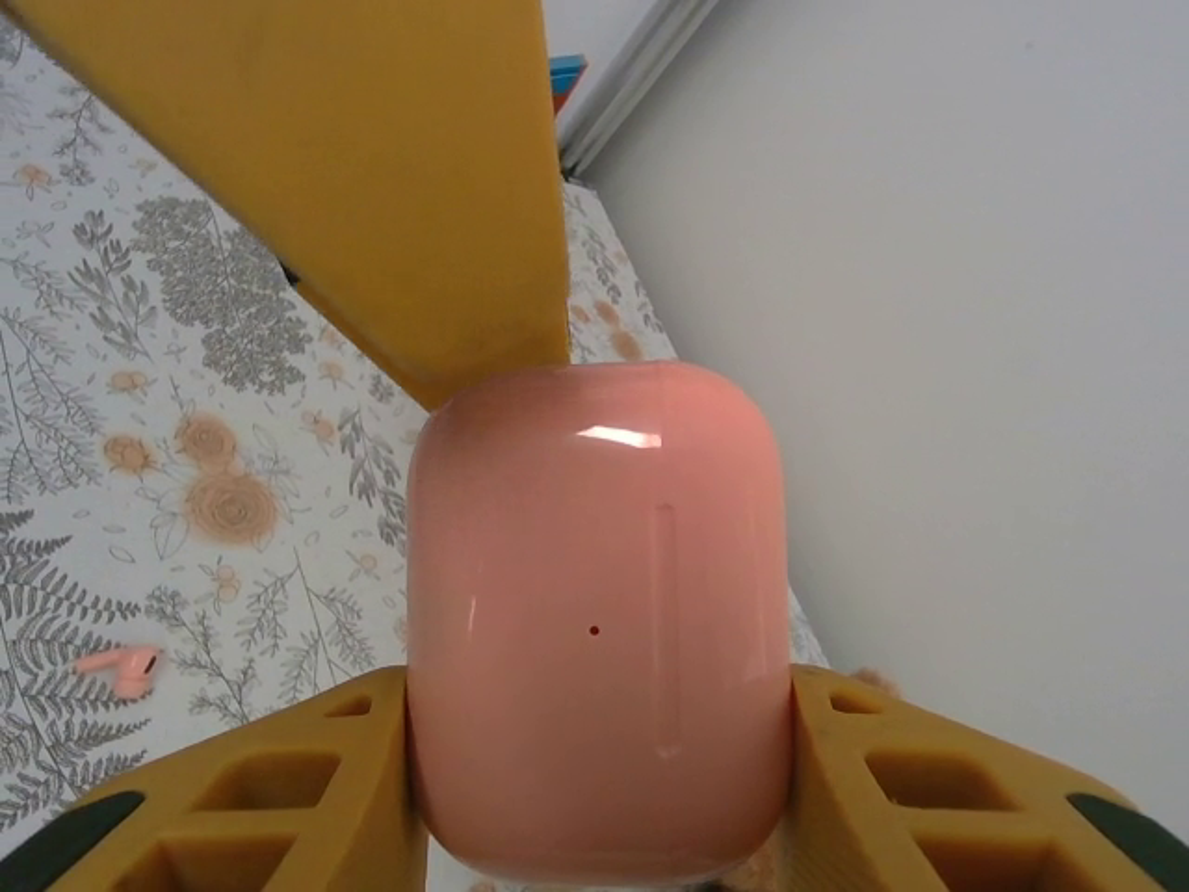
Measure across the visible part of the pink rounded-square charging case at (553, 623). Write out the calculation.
True span ≈ 4.3 cm
Edge pixels: (409, 623), (788, 623)
Span in the image = 788 − 409 = 379 px
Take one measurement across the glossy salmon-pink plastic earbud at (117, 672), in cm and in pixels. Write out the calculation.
True span ≈ 1.9 cm
Edge pixels: (117, 649), (117, 695)
Span in the image = 695 − 649 = 46 px
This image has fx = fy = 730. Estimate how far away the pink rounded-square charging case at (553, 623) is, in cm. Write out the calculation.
Distance = focal length × true span ÷ span in the image = 730 × 4.3 ÷ 379 = 8.3 cm
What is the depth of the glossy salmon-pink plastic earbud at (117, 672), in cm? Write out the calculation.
Distance = focal length × true span ÷ span in the image = 730 × 1.9 ÷ 46 = 30.2 cm
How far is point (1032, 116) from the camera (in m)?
0.551
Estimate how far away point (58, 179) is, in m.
0.430
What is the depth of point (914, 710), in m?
0.080
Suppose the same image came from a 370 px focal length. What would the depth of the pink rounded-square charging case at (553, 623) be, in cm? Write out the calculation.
Distance = focal length × true span ÷ span in the image = 370 × 4.3 ÷ 379 = 4.2 cm
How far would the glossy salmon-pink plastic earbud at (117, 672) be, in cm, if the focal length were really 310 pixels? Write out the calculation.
Distance = focal length × true span ÷ span in the image = 310 × 1.9 ÷ 46 = 12.8 cm
